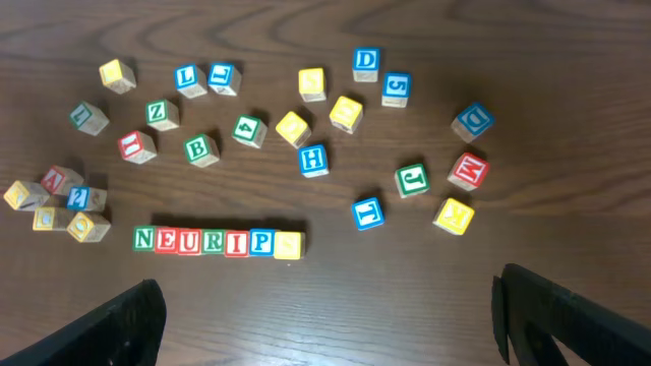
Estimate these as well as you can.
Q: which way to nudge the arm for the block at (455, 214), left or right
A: Right.
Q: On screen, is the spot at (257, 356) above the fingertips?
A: No.
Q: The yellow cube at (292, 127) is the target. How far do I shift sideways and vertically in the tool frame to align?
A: Left by 3.8 centimeters; down by 3.5 centimeters.
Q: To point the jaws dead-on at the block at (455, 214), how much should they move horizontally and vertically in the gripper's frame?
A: Right by 14.1 centimeters; down by 10.7 centimeters.
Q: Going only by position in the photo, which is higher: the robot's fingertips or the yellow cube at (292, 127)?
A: The yellow cube at (292, 127).
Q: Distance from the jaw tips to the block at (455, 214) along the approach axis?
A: 23.6 centimeters.
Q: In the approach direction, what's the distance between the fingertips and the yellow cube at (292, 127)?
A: 31.8 centimeters.
